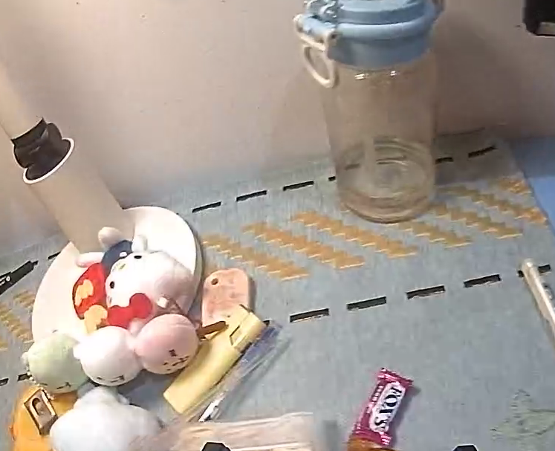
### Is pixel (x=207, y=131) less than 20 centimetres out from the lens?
Nope.

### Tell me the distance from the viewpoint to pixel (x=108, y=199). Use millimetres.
The z-distance from the camera to pixel (x=108, y=199) is 343 millimetres.

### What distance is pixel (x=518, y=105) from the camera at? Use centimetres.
Pixel (x=518, y=105) sits 35.0 centimetres from the camera.

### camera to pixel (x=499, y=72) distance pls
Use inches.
The depth of pixel (x=499, y=72) is 13.0 inches.

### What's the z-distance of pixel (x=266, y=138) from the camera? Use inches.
In camera coordinates, pixel (x=266, y=138) has a depth of 14.5 inches.

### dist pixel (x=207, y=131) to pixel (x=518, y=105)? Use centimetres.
The actual distance between pixel (x=207, y=131) and pixel (x=518, y=105) is close to 25.9 centimetres.

